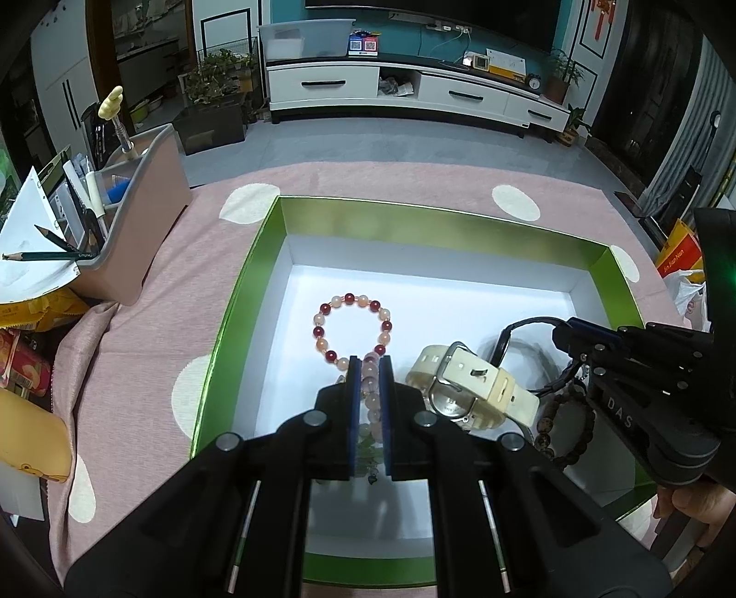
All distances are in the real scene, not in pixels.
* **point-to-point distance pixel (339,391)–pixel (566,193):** 46.4 cm.
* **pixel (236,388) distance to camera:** 13.2 cm.
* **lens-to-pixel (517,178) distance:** 35.3 cm.
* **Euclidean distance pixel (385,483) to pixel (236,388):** 10.5 cm.
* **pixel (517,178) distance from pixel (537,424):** 33.9 cm.
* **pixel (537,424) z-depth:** 16.3 cm.
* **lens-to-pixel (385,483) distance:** 14.4 cm.
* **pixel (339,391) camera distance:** 9.4 cm.
